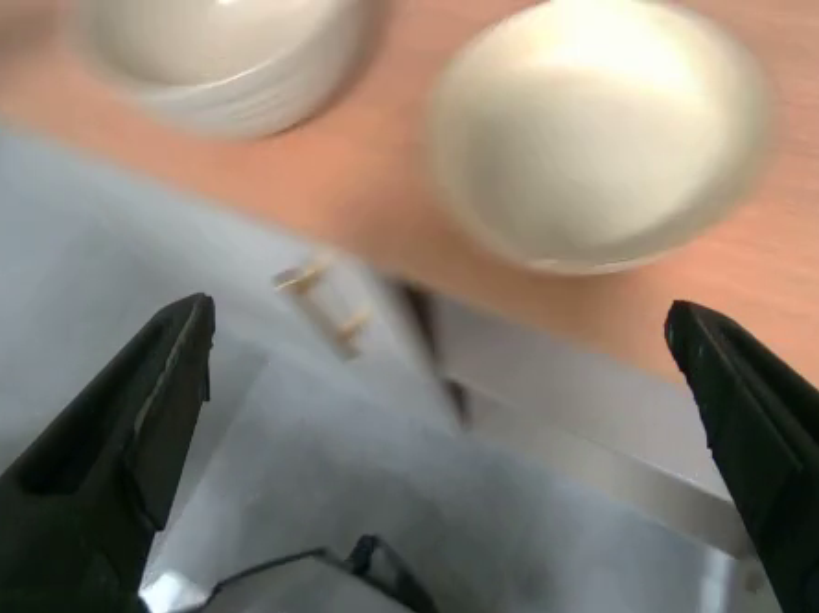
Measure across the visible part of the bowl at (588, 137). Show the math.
Actual span ~ 13.9 cm
Edge pixels: (427, 137), (768, 137)
Span in pixels = 768 - 427 = 341 px
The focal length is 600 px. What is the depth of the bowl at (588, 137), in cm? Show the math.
Distance = focal length * actual span / span in pixels = 600 * 13.9 / 341 = 24.5 cm
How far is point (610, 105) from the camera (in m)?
0.268
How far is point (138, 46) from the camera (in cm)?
29.9
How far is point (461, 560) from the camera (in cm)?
93.0
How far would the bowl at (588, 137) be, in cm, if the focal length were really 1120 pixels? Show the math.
Distance = focal length * actual span / span in pixels = 1120 * 13.9 / 341 = 45.7 cm
